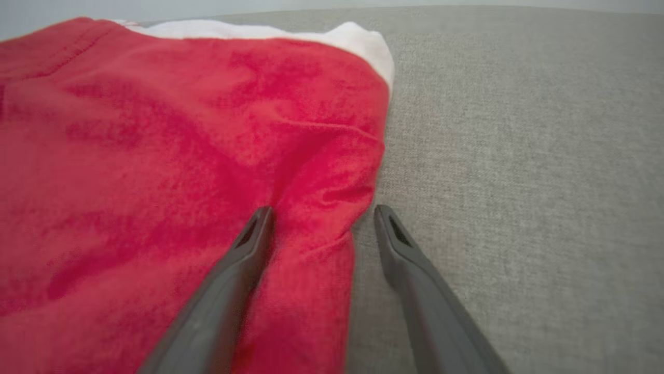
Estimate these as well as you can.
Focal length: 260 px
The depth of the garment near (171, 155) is 9.5 centimetres.
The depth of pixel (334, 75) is 9.6 centimetres.
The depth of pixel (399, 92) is 14.5 centimetres.
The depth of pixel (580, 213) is 9.3 centimetres.
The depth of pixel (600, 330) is 7.2 centimetres.
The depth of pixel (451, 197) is 10.3 centimetres.
